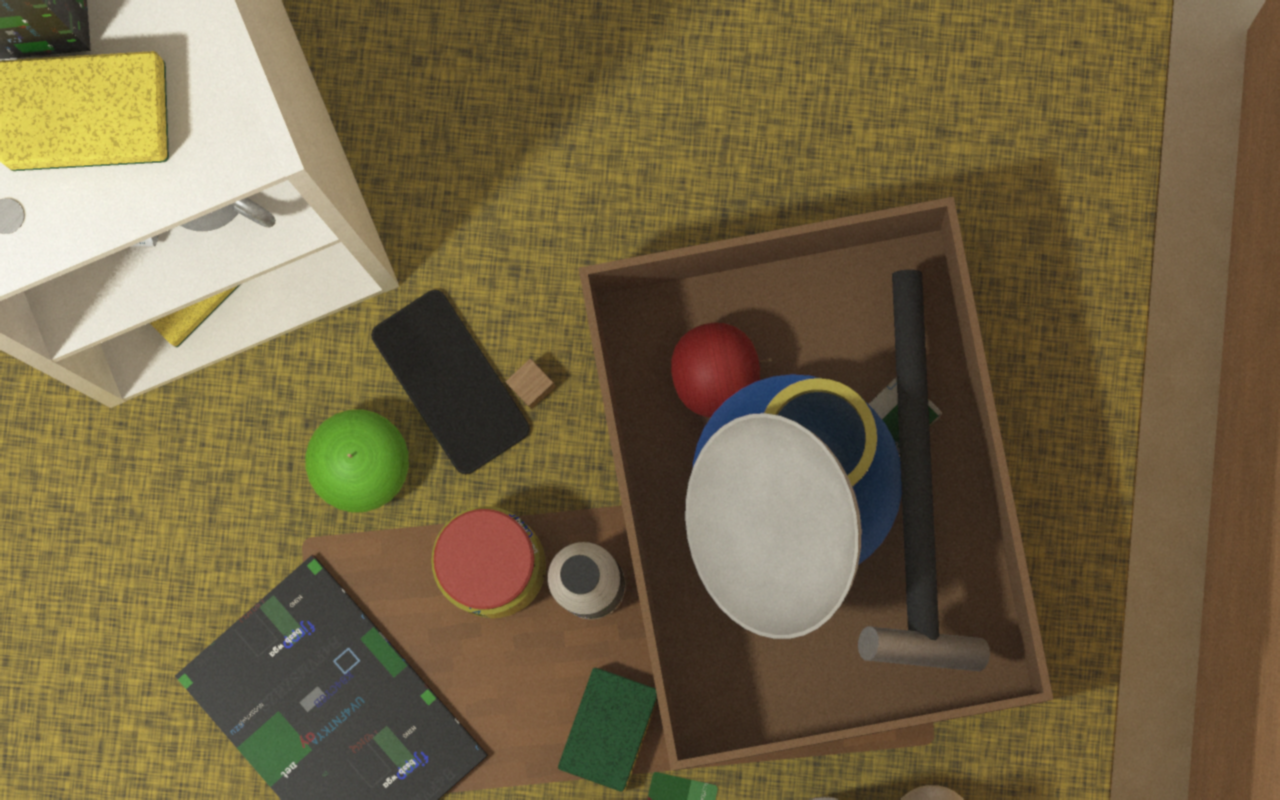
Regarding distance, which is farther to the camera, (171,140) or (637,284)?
(637,284)

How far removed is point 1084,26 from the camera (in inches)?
106.82

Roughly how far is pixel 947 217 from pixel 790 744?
43.3 centimetres

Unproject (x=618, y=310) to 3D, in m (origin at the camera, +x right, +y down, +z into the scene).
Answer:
(-0.018, -0.074, 2.702)

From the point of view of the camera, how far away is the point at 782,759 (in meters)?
2.658

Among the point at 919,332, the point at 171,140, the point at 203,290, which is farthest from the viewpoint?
the point at 919,332

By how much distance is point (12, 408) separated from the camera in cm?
271.9

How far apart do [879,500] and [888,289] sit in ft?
0.607

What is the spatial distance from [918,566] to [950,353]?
0.654ft

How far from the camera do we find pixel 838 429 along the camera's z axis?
2639 mm

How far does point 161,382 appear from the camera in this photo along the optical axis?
2702mm

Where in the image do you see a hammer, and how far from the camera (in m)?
[917,507], 2.597 m

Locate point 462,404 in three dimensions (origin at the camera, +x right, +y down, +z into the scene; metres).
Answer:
(-0.145, 0.004, 2.694)

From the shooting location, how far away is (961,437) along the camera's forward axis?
2.677 metres

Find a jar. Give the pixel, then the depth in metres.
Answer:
(488, 562), 2.590 metres

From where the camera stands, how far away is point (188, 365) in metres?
2.702

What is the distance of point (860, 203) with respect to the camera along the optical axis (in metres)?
2.705

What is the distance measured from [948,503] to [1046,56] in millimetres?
379

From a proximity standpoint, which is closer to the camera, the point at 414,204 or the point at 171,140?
the point at 171,140
